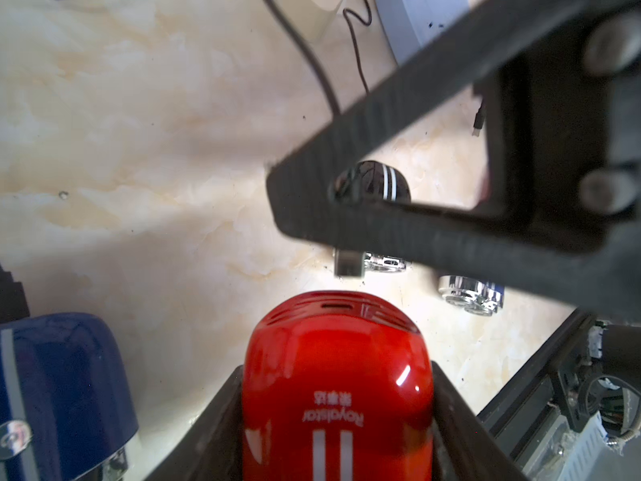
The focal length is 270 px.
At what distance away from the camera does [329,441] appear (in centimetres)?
6.5

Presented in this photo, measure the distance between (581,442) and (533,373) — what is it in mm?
90

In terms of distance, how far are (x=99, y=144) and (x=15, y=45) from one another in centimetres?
5.3

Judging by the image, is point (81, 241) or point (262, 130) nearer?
point (81, 241)

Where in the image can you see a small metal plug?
(347, 263)

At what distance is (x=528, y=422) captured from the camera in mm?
255

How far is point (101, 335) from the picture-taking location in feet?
0.387

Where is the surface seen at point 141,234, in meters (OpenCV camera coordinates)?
(-0.092, -0.003, 0.142)

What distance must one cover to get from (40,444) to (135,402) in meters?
0.040

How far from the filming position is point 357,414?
0.065 m

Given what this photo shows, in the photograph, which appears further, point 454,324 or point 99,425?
point 454,324

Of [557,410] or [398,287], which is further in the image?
[557,410]

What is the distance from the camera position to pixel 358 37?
8.86 inches

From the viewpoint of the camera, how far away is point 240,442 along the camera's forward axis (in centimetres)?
8.6

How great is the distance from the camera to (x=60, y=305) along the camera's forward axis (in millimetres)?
126

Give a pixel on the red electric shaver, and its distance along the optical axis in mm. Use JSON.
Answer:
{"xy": [337, 333], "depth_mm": 69}

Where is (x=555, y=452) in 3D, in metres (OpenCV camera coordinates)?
(0.228, 0.192, 0.257)

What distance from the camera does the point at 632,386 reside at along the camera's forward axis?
0.881ft

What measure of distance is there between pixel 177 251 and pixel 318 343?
0.112m
